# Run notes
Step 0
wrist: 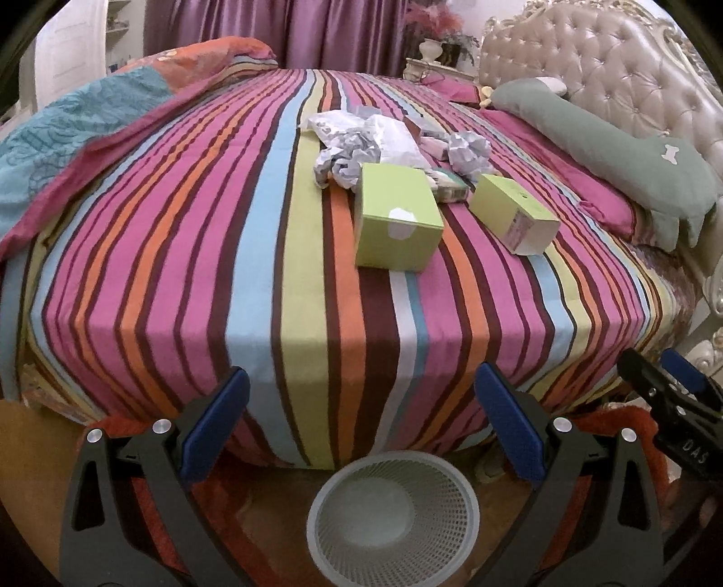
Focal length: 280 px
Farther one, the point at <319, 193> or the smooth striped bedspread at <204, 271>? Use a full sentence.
Of the point at <319, 193> and the smooth striped bedspread at <204, 271>, the more remote from the camera is the point at <319, 193>.
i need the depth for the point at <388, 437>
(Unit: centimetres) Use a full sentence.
The estimated depth of the point at <388, 437> from the camera is 27.2 cm.
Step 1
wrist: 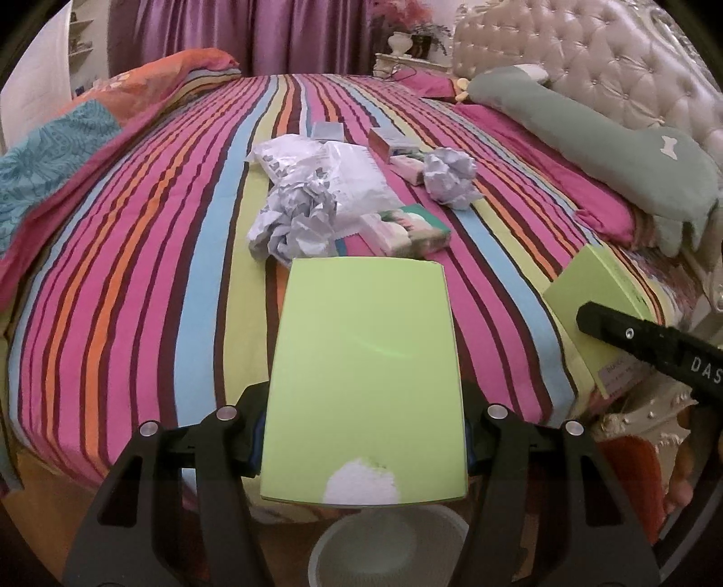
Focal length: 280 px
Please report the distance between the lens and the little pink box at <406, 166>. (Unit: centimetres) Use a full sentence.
The little pink box at <406, 166> sits 31.3 cm from the camera.
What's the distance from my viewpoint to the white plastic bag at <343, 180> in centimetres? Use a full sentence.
The white plastic bag at <343, 180> appears at a camera distance of 24.0 cm.
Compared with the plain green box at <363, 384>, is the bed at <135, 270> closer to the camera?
no
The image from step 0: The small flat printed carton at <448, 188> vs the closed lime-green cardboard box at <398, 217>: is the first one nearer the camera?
no
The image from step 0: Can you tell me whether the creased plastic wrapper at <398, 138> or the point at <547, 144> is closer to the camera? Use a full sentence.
In the comparison between the creased plastic wrapper at <398, 138> and the point at <547, 144>, the closer to the camera is the creased plastic wrapper at <398, 138>.
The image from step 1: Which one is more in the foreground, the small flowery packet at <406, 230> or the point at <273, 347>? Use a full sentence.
Of the small flowery packet at <406, 230> and the point at <273, 347>, the lower depth value goes to the point at <273, 347>.
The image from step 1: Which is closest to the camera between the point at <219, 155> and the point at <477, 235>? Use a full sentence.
Looking at the point at <219, 155> and the point at <477, 235>, what sits nearer the lens is the point at <477, 235>.
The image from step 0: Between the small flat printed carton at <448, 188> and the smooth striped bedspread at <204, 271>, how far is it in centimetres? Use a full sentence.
In the real scene, the smooth striped bedspread at <204, 271> and the small flat printed carton at <448, 188> are separated by 24.5 cm, point to point.
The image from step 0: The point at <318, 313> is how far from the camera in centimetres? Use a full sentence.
The point at <318, 313> sits 18.5 cm from the camera.
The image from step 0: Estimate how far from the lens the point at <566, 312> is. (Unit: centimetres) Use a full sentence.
The point at <566, 312> has a depth from the camera of 22.2 cm.
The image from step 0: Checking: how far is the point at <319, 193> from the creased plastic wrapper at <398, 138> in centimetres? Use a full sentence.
The segment joining the point at <319, 193> and the creased plastic wrapper at <398, 138> has a length of 12.5 cm.
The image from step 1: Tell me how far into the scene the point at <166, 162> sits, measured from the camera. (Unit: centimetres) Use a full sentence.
The range from the camera to the point at <166, 162> is 32.4 cm.
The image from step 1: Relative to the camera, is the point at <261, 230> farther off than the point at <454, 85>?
no
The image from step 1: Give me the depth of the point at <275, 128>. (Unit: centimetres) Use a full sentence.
From the lens, the point at <275, 128> is about 41.4 cm away.
